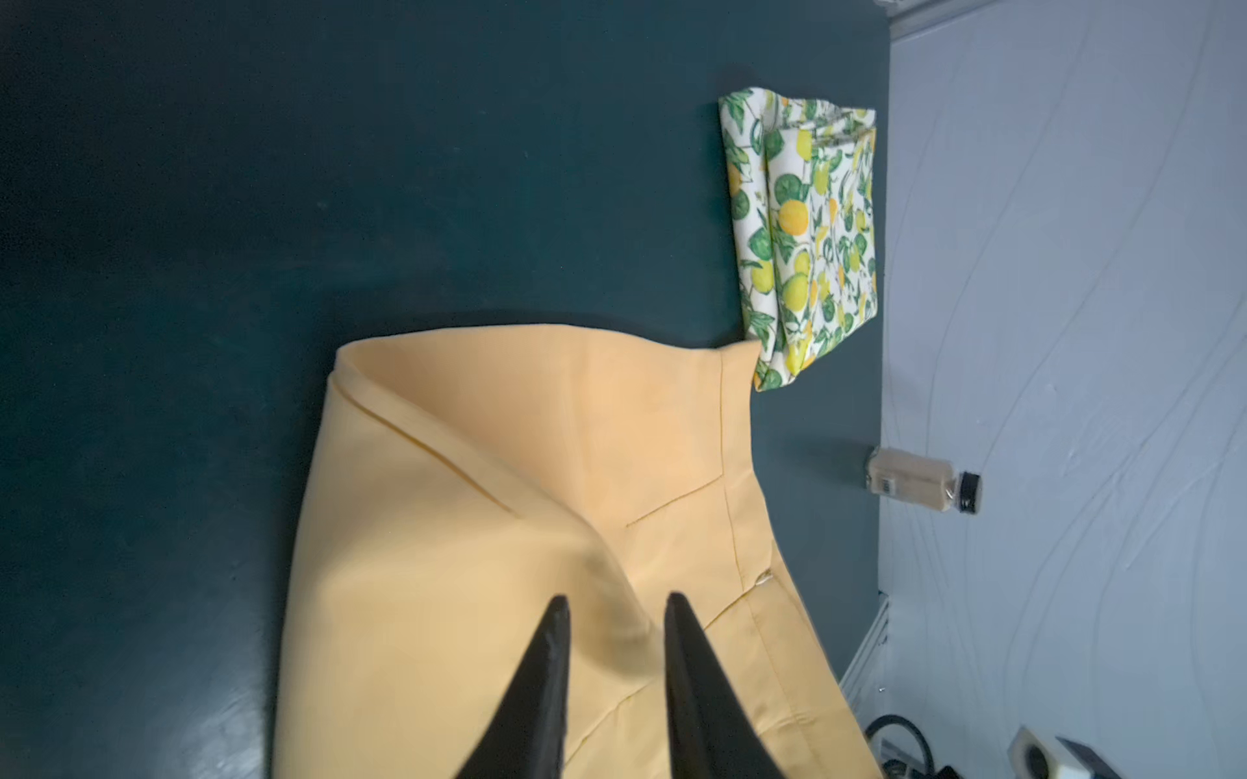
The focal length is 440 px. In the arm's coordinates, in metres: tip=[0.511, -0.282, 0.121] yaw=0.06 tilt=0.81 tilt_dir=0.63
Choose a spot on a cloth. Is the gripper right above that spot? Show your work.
Cloth: pixel (799, 147)
Going straight down, the gripper lands at: (460, 520)
Error right in the image ≈ 0.208 m
Error up in the image ≈ 0.172 m
Image right, in the arm's axes = (cos(yaw), sin(yaw)) = (cos(0.06), sin(0.06)) = (0.998, 0.060)
Image up, in the arm's axes = (-sin(yaw), cos(yaw)) = (-0.060, 0.998)
Move = error right · image right + error up · image up = 0.208 · (0.998, 0.060) + 0.172 · (-0.060, 0.998) = (0.197, 0.184) m
New position = tip + move = (0.511, -0.282) + (0.197, 0.184) = (0.708, -0.098) m
Distance to move = √(0.197² + 0.184²) = 0.270 m
Lined up (within 0.02 m)? 0.270 ≥ 0.02, so no
